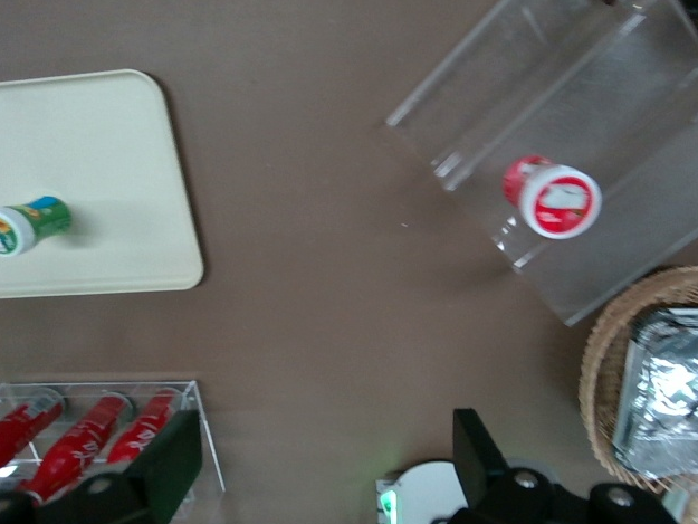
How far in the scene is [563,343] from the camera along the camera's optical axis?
559mm

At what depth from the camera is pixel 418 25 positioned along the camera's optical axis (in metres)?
0.44

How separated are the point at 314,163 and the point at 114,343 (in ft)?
1.31

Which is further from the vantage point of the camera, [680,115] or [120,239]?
[120,239]

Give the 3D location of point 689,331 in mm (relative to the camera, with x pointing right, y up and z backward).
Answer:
(362, -74, -447)

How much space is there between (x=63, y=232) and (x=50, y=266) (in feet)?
0.20

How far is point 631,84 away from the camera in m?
0.43

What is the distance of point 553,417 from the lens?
604 millimetres

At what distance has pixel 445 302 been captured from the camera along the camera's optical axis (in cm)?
55.2

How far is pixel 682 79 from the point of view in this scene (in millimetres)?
411

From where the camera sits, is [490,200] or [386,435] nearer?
[490,200]

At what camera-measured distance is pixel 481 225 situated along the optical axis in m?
0.51

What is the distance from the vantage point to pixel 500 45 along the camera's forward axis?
0.44 metres

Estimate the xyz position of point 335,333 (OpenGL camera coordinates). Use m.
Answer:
(-0.018, -0.097, -0.583)

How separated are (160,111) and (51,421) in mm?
494

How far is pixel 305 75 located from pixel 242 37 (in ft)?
0.25

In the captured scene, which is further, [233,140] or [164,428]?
[233,140]
